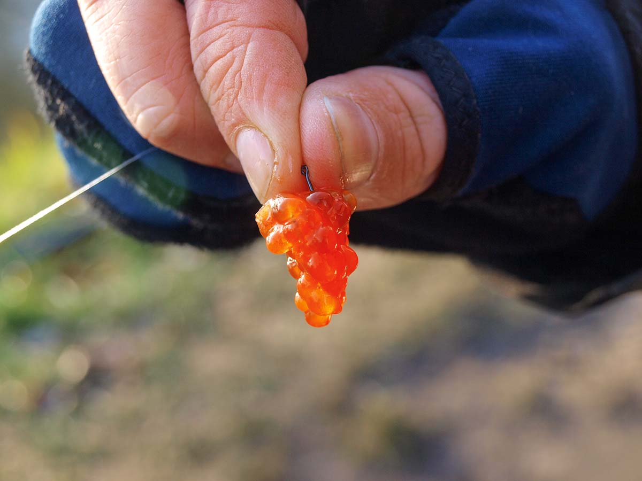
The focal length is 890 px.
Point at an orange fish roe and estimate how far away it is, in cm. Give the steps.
Pixel: (313, 247)
Endpoints: (300, 193), (328, 321)
Apparent span = sqrt((328 - 300)^2 + (321 - 193)^2) = 131 px
Physical span: about 2.3 cm
Distance from the camera = focal length * physical span / apparent span = 890 * 2.3 / 131 = 15.6 cm
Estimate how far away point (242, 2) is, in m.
0.157
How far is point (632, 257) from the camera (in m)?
0.211
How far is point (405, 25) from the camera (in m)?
0.188
